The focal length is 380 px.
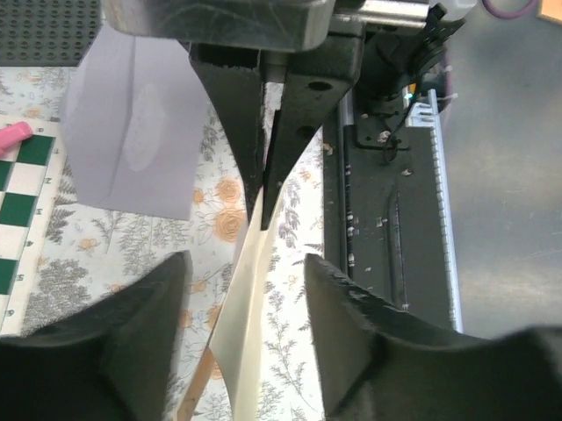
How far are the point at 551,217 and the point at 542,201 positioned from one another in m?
0.023

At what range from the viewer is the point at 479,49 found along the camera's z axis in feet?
1.878

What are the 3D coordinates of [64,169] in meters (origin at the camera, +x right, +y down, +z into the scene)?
(-0.252, -0.048, 0.417)

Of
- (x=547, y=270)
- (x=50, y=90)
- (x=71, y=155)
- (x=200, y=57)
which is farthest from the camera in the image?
(x=547, y=270)

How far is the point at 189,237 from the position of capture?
0.422 meters

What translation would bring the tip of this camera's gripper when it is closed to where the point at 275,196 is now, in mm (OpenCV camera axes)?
(12, -27, 37)

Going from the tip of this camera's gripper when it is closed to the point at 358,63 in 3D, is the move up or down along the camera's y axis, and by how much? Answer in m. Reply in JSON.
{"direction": "up", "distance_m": 0.064}

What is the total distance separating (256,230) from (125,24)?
0.137m

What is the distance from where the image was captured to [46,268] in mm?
384

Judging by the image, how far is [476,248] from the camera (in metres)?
0.479

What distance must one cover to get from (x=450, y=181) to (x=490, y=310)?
0.161 metres

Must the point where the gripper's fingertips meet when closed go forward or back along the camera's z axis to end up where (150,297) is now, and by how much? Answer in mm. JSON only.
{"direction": "back", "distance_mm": 54}

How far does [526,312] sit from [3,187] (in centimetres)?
62.3

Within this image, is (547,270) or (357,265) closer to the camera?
(357,265)

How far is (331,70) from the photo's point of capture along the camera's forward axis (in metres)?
0.113

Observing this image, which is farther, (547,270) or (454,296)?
(547,270)

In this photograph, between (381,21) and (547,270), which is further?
(547,270)

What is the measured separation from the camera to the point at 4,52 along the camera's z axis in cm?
43.4

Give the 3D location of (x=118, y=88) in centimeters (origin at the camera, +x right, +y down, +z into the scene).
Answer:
(-18.7, -14.0, 41.8)

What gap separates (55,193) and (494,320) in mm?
527

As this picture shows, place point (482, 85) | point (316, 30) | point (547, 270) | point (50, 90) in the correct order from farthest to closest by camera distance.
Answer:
point (482, 85) > point (547, 270) > point (50, 90) > point (316, 30)

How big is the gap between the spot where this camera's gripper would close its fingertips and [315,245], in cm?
30.3

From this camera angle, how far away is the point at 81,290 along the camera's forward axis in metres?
0.385

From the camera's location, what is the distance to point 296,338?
16.27 inches

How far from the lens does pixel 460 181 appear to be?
1.648 feet

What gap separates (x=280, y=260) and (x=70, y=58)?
0.360 meters

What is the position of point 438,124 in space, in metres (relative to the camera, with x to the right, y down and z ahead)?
(0.208, -0.115, 0.522)
